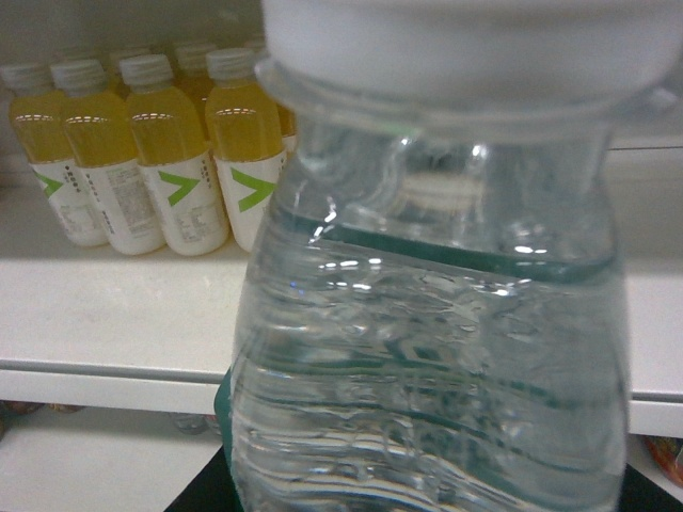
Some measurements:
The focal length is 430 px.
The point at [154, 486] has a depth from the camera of 55.9 centimetres.
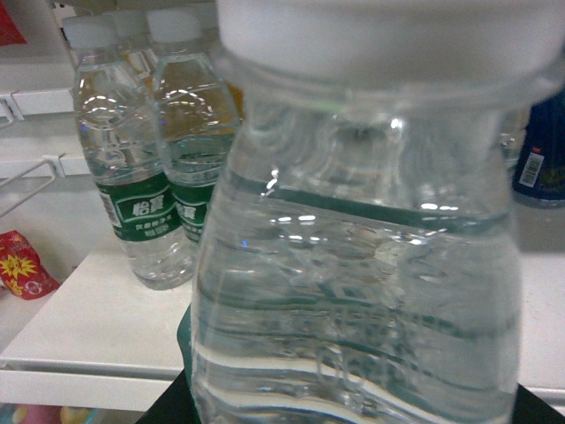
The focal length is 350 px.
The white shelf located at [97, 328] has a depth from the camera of 30.4 centimetres.
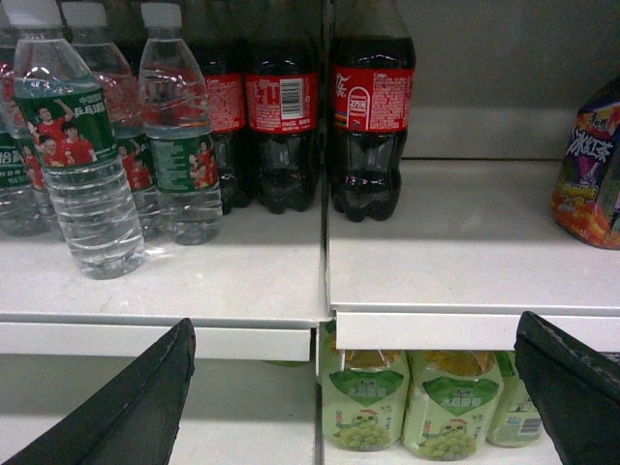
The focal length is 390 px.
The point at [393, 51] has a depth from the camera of 36.6 centimetres.
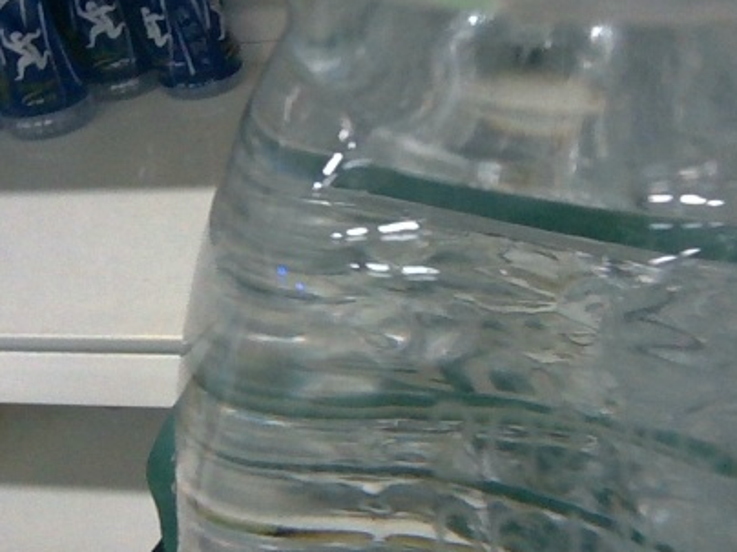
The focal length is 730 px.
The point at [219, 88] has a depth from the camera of 56.9 centimetres.
